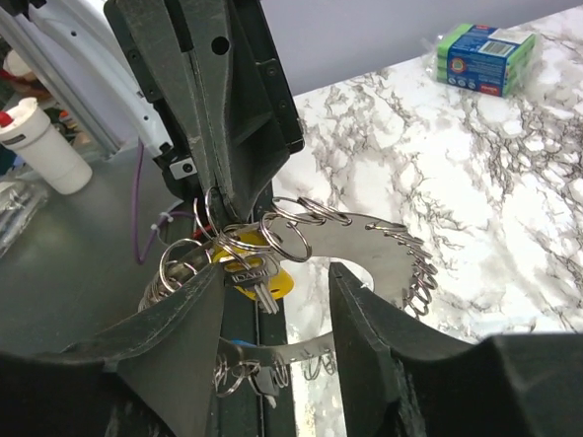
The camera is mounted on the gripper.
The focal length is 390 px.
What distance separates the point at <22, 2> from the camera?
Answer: Close to 38.5 centimetres.
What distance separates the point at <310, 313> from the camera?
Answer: Close to 44.5 centimetres.
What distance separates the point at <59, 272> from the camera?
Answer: Close to 61.0 centimetres.
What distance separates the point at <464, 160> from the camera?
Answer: Close to 52.3 centimetres.
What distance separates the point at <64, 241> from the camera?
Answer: Close to 65.9 centimetres.
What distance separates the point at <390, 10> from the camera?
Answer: Close to 68.1 centimetres.
